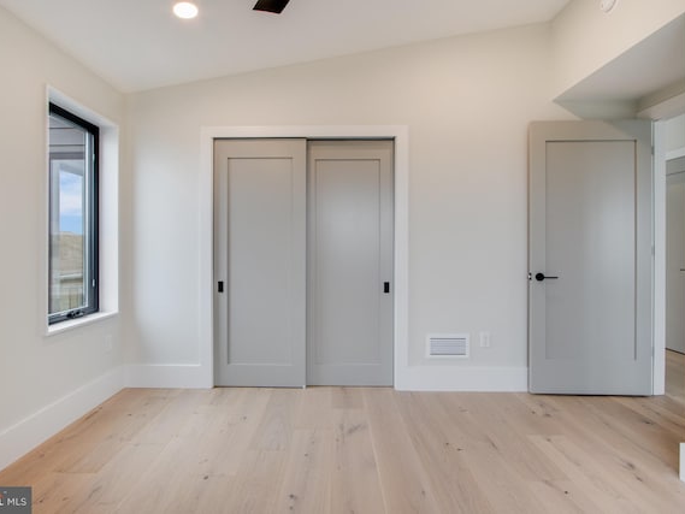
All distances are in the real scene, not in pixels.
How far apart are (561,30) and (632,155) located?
3.64 feet

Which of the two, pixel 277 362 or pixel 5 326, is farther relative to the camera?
pixel 277 362

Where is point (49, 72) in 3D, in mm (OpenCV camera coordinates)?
(-1814, -1141, 2405)

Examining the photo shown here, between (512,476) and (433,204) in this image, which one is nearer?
(512,476)

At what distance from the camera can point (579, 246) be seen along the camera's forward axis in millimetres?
3150

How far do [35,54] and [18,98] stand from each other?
33 cm

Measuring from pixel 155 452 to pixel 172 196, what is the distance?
1.91m

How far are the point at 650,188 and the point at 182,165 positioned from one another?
3707 millimetres

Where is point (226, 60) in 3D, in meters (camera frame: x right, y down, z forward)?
(-0.88, -1.49, 2.97)

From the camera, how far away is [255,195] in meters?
3.26

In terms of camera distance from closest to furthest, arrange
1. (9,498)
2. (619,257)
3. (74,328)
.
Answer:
(9,498) → (74,328) → (619,257)

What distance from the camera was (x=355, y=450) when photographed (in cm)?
226

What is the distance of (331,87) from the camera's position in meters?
3.20

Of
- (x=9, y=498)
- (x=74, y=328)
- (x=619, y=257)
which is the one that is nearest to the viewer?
(x=9, y=498)

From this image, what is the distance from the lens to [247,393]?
10.3ft

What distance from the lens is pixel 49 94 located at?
2.44 meters

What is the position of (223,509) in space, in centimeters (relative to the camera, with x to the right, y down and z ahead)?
(-52, 111, 172)

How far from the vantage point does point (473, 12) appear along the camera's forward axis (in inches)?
114

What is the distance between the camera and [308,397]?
10.0 feet

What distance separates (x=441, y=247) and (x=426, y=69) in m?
1.45

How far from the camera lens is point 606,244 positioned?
315 centimetres

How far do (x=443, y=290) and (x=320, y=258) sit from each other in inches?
41.1
